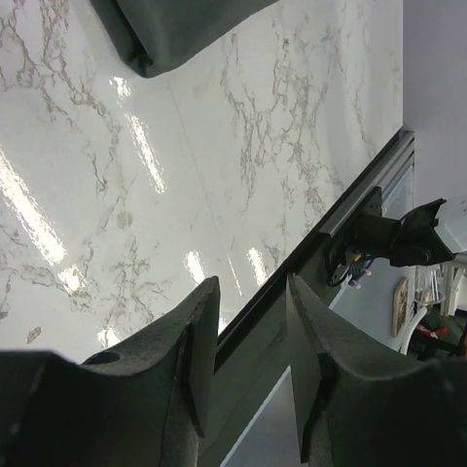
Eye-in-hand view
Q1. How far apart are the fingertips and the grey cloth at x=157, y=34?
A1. The grey cloth at x=157, y=34 lies roughly 185 mm from the fingertips.

